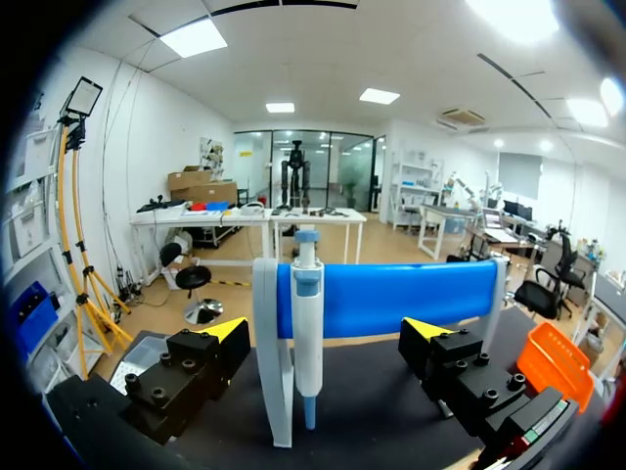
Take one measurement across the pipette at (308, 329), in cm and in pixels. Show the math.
Physical size ≈ 2.3 cm
Edges: (292, 329), (323, 329)
Apparent size = 323 - 292 = 31 px
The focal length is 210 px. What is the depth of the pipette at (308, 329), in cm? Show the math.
Distance from the camera = focal length * physical size / apparent size = 210 * 2.3 / 31 = 15.6 cm
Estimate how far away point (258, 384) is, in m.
0.30
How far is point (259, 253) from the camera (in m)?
2.81
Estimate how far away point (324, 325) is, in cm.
17.8
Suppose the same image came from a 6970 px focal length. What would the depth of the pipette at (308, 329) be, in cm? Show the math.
Distance from the camera = focal length * physical size / apparent size = 6970 * 2.3 / 31 = 517.1 cm
